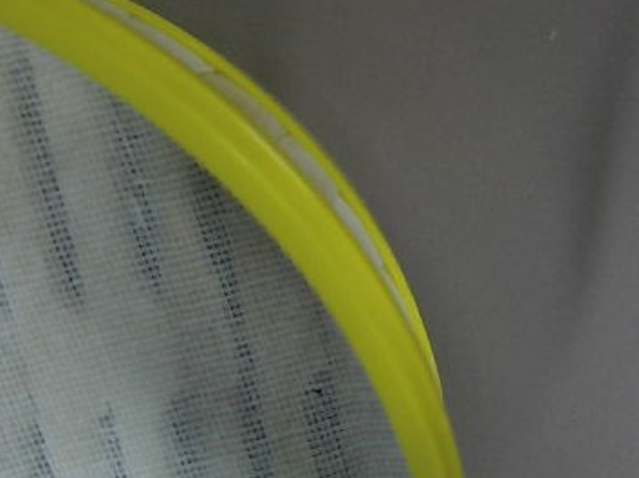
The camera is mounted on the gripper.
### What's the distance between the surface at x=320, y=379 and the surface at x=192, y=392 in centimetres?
2.6 centimeters.

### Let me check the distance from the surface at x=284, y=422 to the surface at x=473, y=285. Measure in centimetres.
5.8 centimeters.

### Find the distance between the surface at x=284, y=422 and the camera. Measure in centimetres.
16.5 centimeters.

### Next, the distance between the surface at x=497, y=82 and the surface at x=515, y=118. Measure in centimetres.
0.9 centimeters.

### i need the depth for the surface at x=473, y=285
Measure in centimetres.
19.4 centimeters.

